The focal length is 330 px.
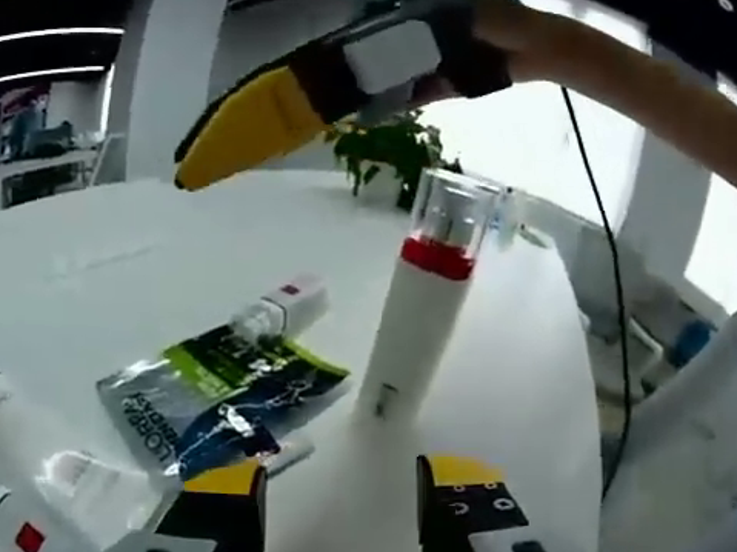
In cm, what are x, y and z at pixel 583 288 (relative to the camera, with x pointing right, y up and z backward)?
(101.5, -3.0, -128.9)

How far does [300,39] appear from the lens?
7.850ft

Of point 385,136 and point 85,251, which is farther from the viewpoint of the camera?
point 385,136

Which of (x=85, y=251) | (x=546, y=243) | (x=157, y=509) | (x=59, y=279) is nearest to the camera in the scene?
(x=157, y=509)

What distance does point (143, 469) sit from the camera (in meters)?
0.125

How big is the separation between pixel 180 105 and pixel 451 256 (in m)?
2.950

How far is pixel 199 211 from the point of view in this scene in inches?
22.37

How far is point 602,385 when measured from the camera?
1031mm

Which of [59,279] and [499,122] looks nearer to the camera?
[59,279]

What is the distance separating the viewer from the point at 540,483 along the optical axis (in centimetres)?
17.8

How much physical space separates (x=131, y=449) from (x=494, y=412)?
271mm

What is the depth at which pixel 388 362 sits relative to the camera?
177 millimetres

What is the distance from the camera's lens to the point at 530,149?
1977 millimetres

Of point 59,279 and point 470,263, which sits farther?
point 59,279

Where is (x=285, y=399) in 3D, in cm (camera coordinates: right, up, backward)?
(-5.5, -8.2, -20.1)

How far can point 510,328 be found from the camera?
0.401 metres

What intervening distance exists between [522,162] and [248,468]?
94.80 inches

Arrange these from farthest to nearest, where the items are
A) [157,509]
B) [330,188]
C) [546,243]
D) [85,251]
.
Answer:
[546,243]
[330,188]
[85,251]
[157,509]

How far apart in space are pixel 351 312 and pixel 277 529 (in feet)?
0.786

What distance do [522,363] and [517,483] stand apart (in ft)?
0.552

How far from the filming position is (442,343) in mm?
175

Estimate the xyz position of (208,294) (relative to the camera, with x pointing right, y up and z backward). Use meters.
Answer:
(-0.165, -0.017, -0.308)

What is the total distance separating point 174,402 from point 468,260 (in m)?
0.196
